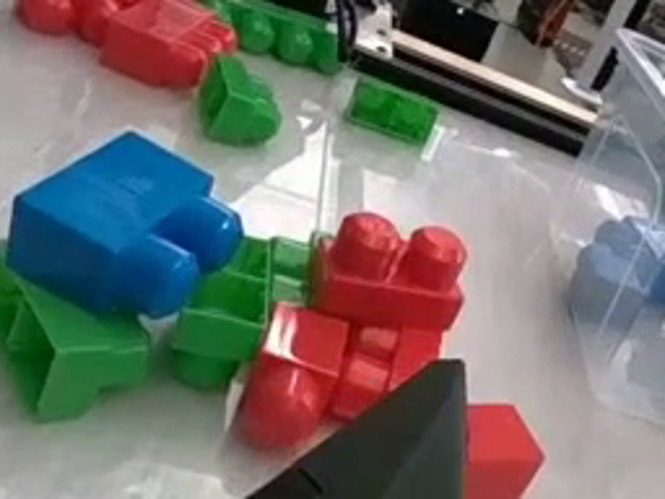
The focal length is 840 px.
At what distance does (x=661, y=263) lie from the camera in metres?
0.389

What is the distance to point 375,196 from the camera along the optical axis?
1.822 ft

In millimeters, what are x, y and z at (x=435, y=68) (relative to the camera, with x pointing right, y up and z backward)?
(100, 172, -803)

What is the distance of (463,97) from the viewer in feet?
2.492

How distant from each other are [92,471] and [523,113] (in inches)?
22.46

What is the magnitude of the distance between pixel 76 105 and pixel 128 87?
55 mm

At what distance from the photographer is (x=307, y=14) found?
2.386ft

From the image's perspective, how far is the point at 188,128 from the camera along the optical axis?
54.3 centimetres

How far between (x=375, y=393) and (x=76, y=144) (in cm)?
23.4

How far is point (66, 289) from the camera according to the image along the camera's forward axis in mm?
314

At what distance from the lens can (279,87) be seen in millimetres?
656

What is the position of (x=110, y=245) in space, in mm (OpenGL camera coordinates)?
(-71, 1, -301)

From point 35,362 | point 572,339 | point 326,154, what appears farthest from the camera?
point 326,154

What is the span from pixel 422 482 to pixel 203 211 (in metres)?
0.266

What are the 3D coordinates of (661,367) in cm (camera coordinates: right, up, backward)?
(16.9, -6.1, -40.9)

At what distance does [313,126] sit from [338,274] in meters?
0.267

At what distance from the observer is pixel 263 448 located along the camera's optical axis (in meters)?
0.333

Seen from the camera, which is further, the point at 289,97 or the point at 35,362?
the point at 289,97

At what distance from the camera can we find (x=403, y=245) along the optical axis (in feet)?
1.248

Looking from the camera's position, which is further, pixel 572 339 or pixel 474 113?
pixel 474 113

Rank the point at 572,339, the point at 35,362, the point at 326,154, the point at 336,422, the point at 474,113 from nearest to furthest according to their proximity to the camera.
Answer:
the point at 35,362, the point at 336,422, the point at 572,339, the point at 326,154, the point at 474,113

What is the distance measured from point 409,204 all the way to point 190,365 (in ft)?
0.832

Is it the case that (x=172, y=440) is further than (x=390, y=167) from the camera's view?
No
